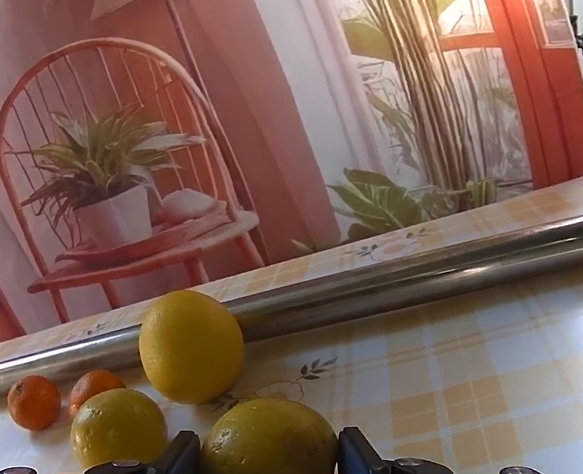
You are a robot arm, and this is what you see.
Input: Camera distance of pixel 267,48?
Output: 622 millimeters
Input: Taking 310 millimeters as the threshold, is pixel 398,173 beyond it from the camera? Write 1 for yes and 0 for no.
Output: 1
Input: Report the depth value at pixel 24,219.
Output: 783 millimeters
